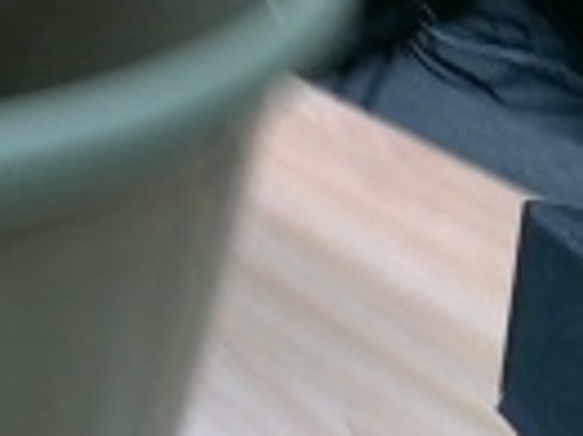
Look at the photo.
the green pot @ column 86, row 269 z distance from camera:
0.17 meters
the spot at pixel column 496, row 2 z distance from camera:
2.19 meters
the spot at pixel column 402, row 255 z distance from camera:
0.44 meters
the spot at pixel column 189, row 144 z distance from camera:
0.15 meters
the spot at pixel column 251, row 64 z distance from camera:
0.16 meters
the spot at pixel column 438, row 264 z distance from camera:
0.44 meters
